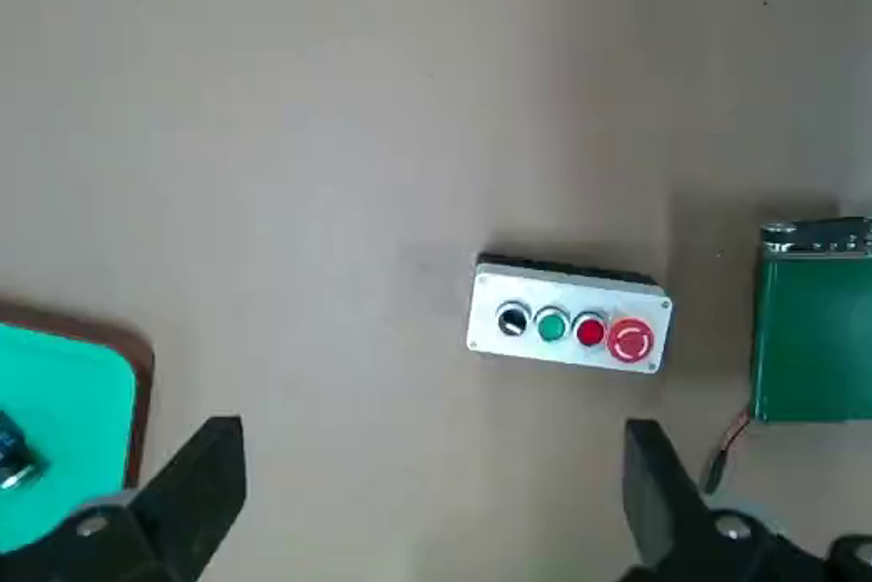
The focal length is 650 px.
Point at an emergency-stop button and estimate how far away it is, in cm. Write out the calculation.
Pixel: (631, 339)
Opposite edges: (607, 341), (652, 341)
Size in pixels = 652 − 607 = 45 px
Physical size ≈ 3.8 cm
Distance from the camera = focal length × physical size / size in pixels = 650 × 3.8 / 45 = 54.9 cm
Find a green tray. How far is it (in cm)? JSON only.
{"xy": [64, 389], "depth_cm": 63.5}
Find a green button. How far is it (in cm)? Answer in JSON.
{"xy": [549, 327], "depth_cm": 54.7}
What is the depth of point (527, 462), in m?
0.659
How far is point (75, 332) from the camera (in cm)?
63.1
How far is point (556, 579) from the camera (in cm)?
68.7
